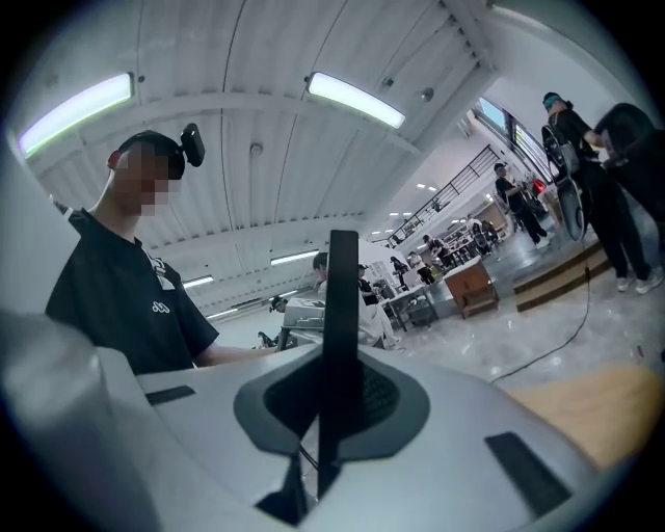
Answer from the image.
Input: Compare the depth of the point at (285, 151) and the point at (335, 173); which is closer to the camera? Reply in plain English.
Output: The point at (285, 151) is closer.
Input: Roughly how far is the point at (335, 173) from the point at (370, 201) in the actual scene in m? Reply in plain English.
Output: Around 1.37 m.
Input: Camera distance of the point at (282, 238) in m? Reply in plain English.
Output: 3.24 m or so.
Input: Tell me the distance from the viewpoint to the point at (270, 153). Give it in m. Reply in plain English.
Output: Depth: 1.55 m.
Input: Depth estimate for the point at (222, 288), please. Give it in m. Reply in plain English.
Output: 3.64 m.
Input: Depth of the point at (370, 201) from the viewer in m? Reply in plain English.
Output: About 3.36 m from the camera.
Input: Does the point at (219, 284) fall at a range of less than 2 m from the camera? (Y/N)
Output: N.
